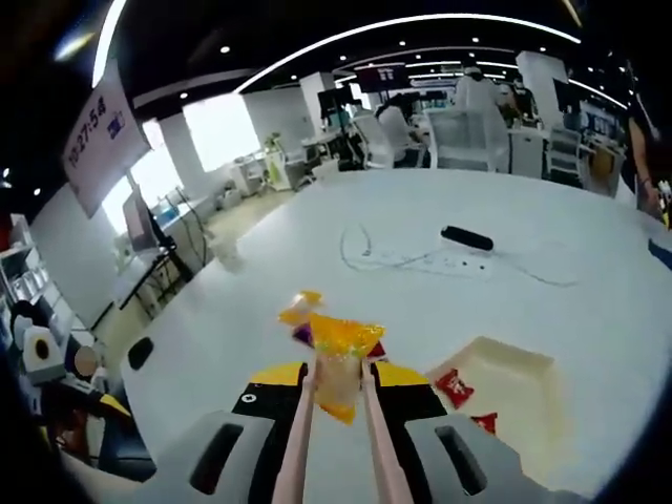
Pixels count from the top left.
Measured from the camera, the spot at pixel (202, 187) is 3.79 meters away.
Of the spot at pixel (426, 149) and the spot at pixel (270, 97), the one sitting further away is the spot at pixel (270, 97).
Measured from the camera, the spot at pixel (478, 148) is 1.16 meters away.
The spot at pixel (281, 82) has a depth from the camera of 4.45 meters.
Seen from the camera, the spot at pixel (176, 113) lies further off than the spot at pixel (412, 264) by about 2.45 meters.
The Euclidean distance from the spot at pixel (176, 113) to the spot at pixel (412, 264) measures 5.17 meters.
